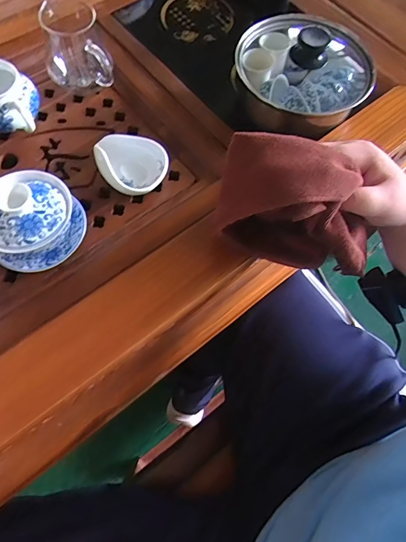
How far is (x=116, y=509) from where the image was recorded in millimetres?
504

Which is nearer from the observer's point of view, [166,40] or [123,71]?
[123,71]

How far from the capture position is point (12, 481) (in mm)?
428

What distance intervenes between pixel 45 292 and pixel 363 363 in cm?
42.6

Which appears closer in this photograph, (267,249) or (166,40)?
(267,249)

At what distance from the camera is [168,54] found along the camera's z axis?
64.3cm

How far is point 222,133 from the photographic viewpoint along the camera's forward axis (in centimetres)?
47.5

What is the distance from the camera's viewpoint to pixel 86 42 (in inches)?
17.37

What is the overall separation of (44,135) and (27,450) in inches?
14.96

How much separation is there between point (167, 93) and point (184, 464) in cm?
56.0

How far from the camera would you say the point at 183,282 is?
1.216ft

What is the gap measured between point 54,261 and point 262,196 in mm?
228

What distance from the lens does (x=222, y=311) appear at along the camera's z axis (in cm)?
53.7

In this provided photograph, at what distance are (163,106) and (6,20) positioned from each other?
0.24 m

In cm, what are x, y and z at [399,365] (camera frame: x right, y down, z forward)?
(28.7, 13.8, 55.7)

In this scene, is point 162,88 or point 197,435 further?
point 197,435

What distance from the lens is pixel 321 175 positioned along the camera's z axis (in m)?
0.31

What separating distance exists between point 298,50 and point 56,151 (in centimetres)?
31.5

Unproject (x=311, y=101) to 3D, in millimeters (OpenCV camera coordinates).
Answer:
(125, -195, 438)

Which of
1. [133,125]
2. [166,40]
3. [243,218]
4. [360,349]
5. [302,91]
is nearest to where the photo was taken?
[243,218]

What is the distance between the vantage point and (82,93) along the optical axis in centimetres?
51.1

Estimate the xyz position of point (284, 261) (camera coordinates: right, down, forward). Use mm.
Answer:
(83, -10, 387)

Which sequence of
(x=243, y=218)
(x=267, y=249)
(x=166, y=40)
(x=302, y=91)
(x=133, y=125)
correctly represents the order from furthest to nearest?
(x=166, y=40) → (x=133, y=125) → (x=302, y=91) → (x=267, y=249) → (x=243, y=218)
